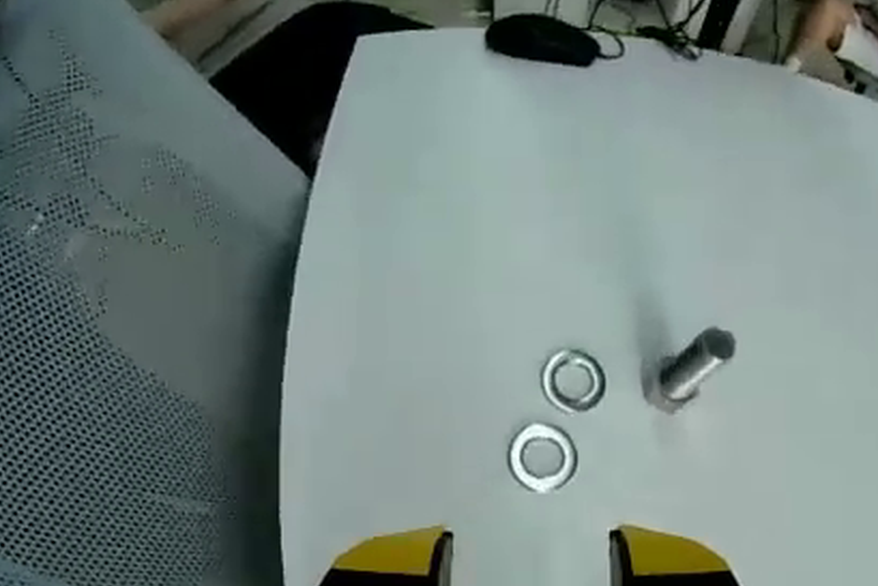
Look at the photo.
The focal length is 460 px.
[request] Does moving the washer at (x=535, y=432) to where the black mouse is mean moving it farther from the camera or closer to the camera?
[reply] farther
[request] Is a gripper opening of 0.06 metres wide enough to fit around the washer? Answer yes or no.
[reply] Yes.
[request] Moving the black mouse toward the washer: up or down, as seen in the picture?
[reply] down
